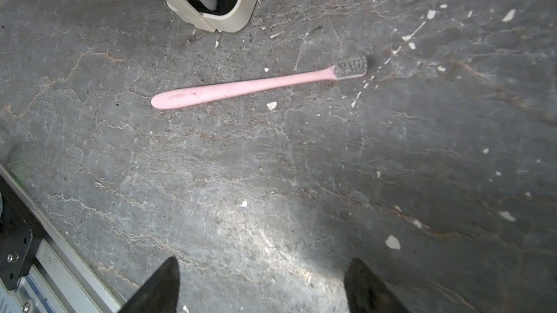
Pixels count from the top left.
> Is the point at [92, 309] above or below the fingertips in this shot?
below
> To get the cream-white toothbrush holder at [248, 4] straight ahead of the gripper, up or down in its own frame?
up
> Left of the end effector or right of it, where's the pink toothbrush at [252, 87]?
left
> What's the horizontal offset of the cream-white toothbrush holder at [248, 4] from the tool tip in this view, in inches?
left 0.6 in
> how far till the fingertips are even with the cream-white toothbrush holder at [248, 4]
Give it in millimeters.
149 mm
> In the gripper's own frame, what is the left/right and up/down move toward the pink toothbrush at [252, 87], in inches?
left 0.5 in; up 1.4 in
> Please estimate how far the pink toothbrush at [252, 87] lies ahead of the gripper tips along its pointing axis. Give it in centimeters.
11.4 cm
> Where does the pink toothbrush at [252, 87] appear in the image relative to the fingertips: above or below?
above
